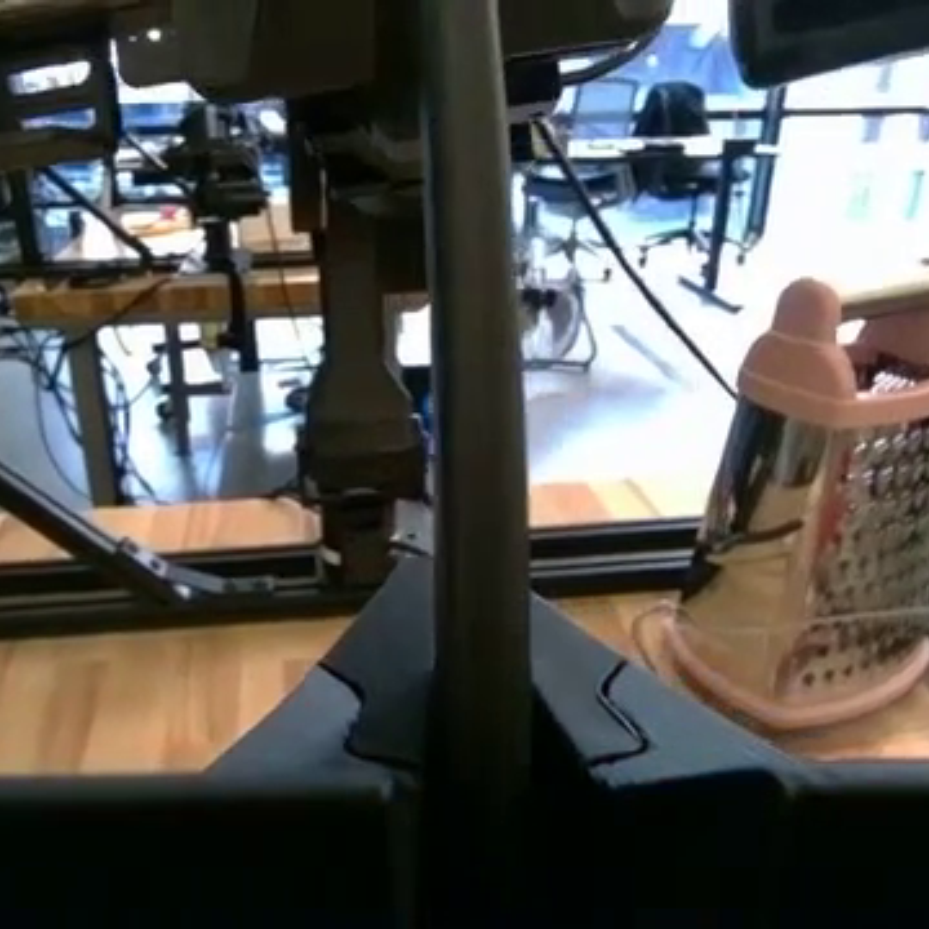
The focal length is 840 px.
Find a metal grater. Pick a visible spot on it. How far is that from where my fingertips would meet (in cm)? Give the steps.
Where the fingertips would meet: pixel (463, 601), depth ≈ 10.9 cm
Metal grater: pixel (796, 641), depth ≈ 45.9 cm
Forward = object depth - fingertip depth = 45.9 - 10.9 = 35.0 cm
Right of the fingertips ≈ 21.7 cm
Down from the fingertips ≈ 8.2 cm
Straight-line distance = sqrt(forward^2 + right^2 + down^2) = sqrt(35.0^2 + 21.7^2 + 8.2^2) = 42.0 cm
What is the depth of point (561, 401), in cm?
312.4
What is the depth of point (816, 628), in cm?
45.6
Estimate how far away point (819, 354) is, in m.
0.40
